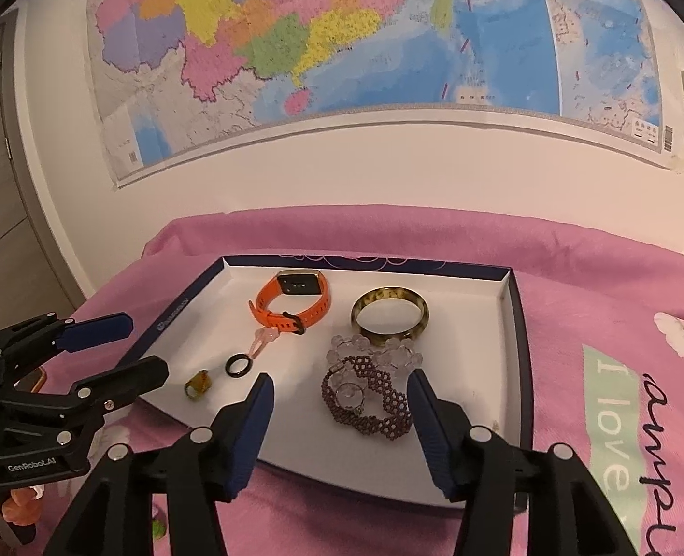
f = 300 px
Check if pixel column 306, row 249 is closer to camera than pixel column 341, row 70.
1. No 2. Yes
1. No
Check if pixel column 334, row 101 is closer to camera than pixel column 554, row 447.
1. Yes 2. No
2. No
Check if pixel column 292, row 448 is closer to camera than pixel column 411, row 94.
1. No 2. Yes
2. Yes
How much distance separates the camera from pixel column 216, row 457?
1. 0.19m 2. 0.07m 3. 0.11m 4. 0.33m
2. 0.07m
